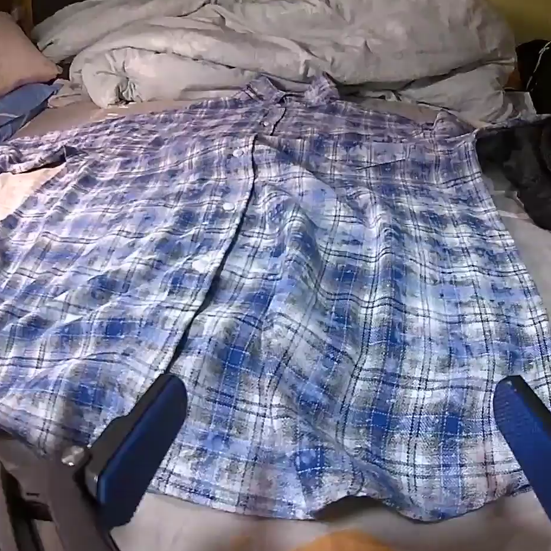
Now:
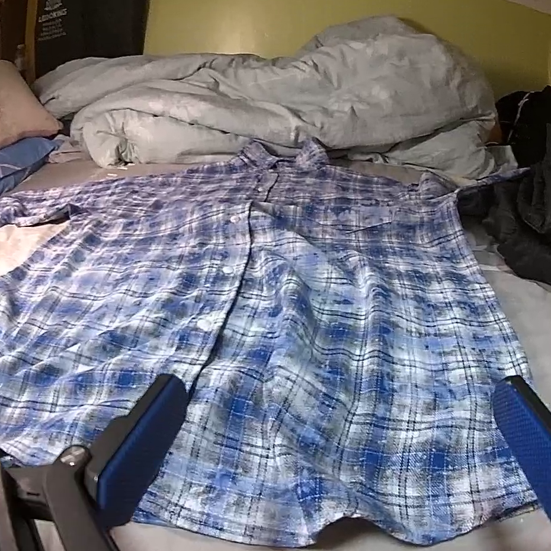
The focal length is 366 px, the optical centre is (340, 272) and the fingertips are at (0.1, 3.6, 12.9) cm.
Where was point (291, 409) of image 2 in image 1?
[292, 363]
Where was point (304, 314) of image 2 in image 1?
[309, 255]
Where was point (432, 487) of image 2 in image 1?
[443, 456]
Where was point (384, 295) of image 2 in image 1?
[396, 237]
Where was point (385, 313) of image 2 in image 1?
[398, 256]
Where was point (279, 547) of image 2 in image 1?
[275, 518]
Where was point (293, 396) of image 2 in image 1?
[294, 347]
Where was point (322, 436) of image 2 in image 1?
[324, 394]
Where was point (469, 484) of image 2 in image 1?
[484, 454]
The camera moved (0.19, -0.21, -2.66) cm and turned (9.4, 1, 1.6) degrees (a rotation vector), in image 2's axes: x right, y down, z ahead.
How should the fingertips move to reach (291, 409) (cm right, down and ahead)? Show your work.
In image 1: (292, 363)
Lens distortion: too large to triangulate
Depth by eye ≈ 20.9 cm
Right of the camera ≈ -2.9 cm
Down from the camera ≈ 8.3 cm
Offset = (right, down, depth) - fingertips = (-2.9, 8.3, 20.9) - (0.1, 3.6, 12.9) = (-3.0, 4.7, 8.0) cm
Would closing now pinch that exact spot? no
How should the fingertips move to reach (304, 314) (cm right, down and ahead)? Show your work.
In image 1: (309, 255)
Lens distortion: small
Corrected for the turn = (309, 255) rotated by (-9.4, -1, -1.6) degrees = (303, 316)
Parallax in y = 316 - 314 = 2 px, too small to triangulate
Depth by eye ≈ 28.9 cm
Right of the camera = (x - centre x) × depth / focal length = (304 - 340) × 28.9 / 366 = -2.8 cm
Down from the camera = (y - centre y) × depth / focal length = (314 - 272) × 28.9 / 366 = 3.3 cm
Offset = (right, down, depth) - fingertips = (-2.8, 3.3, 28.9) - (0.1, 3.6, 12.9) = (-2.9, -0.3, 16.0) cm
Would closing now pinch that exact spot? no
